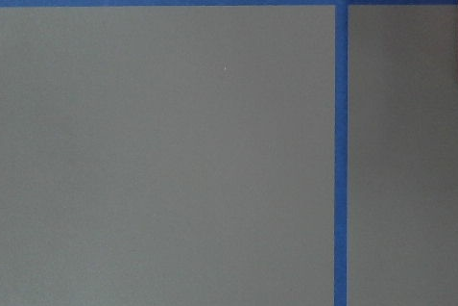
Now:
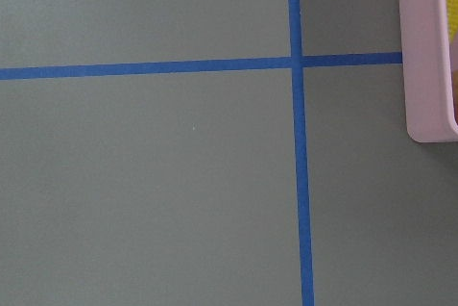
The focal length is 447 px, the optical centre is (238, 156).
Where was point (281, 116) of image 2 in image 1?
[322, 59]
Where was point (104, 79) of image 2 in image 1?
[128, 10]
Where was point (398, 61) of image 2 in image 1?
[454, 2]
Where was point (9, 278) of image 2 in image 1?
[24, 221]
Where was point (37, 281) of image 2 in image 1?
[55, 225]
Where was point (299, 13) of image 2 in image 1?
out of view
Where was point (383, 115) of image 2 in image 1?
[433, 62]
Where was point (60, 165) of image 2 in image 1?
[79, 102]
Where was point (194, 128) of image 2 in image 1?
[226, 68]
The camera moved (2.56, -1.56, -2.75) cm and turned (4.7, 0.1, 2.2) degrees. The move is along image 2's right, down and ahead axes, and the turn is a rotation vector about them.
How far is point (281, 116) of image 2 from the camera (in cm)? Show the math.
Match in image 1: (322, 59)
Lens distortion: small
Without the rotation = (322, 59) rotated by (-4.7, -0.1, -2.2) degrees = (317, 94)
Shift in x = 317 − 281 = 36 px
Pixels from centre = 317 − 238 = 79 px
Depth = (focal length × move right − pixels from centre × move ahead) ÷ shift = (447 × 2.56 − 79 × (-2.75)) ÷ 36 = (1144.32 − (-217.25)) ÷ 36 = 1361.57 ÷ 36 = 37.8 cm
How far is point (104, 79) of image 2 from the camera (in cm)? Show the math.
Match in image 1: (128, 10)
Lens distortion: small
Without the rotation = (128, 10) rotated by (-4.7, -0.1, -2.2) degrees = (125, 54)
Shift in y = 54 − 79 = -25 px
Pixels from centre = 54 − 156 = -102 px
Depth = (focal length × move down − pixels from centre × move ahead) ÷ shift = (447 × (-1.56) − (-102) × (-2.75)) ÷ (-25) = (-697.32 − 280.5) ÷ (-25) = -977.82 ÷ (-25) = 39.1 cm
